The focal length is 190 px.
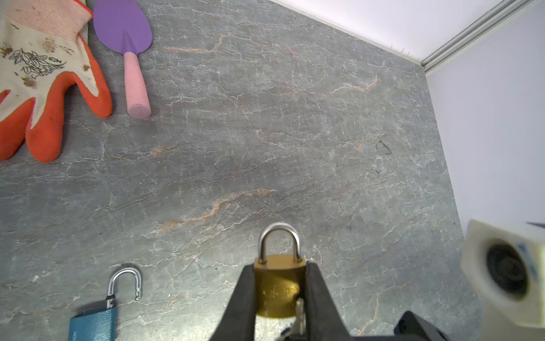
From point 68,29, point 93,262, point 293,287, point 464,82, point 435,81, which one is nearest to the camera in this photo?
point 293,287

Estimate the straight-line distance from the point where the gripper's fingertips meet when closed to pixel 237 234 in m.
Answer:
0.206

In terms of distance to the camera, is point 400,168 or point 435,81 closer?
point 400,168

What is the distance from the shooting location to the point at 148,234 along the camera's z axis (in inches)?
9.81

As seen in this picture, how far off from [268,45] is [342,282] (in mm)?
449

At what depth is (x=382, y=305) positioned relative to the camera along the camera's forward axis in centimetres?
34.5

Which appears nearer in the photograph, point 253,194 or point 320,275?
point 320,275

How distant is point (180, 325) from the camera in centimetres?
23.8

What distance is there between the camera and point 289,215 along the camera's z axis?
1.064ft

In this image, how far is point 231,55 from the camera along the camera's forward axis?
1.184 ft

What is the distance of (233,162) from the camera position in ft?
1.024

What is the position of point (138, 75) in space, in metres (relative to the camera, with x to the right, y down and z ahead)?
(-0.194, -0.121, 0.270)

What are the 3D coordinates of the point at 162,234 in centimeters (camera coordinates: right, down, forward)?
(-15.1, 8.2, 25.4)

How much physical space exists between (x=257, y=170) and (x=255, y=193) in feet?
0.123

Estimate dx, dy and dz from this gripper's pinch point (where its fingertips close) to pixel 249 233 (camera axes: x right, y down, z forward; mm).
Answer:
(-41, 43, 199)

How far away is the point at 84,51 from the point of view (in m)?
0.257

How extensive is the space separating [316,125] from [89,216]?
376mm

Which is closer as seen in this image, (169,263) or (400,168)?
(169,263)

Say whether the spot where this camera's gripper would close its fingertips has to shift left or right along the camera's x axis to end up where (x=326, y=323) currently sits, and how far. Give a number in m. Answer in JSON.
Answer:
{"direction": "right", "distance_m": 0.016}

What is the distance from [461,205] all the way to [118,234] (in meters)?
0.732

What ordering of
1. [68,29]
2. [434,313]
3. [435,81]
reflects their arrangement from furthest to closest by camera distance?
[435,81], [434,313], [68,29]

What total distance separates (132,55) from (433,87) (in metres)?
0.779

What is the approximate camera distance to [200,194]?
282 millimetres

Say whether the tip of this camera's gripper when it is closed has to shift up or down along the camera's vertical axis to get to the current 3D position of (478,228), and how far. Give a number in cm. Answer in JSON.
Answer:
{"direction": "up", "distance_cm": 2.5}

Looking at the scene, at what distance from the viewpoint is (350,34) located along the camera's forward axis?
510 mm

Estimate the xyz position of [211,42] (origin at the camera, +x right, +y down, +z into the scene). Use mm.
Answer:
(-120, -215, 352)

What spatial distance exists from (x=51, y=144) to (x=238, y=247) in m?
0.256
